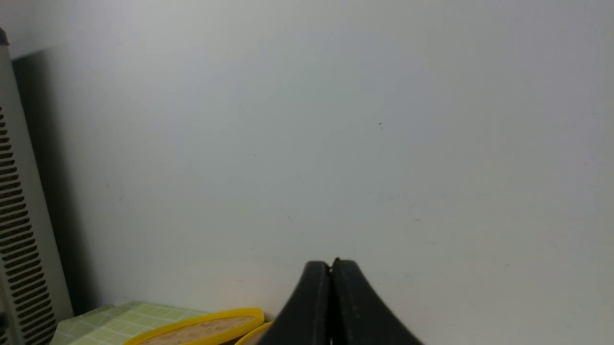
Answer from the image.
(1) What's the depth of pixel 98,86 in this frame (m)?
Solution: 0.998
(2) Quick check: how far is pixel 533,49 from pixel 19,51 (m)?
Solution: 1.190
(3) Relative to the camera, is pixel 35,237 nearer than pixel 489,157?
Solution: nope
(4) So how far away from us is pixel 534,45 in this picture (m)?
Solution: 0.560
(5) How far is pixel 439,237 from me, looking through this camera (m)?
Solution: 0.689
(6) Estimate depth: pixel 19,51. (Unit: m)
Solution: 1.117
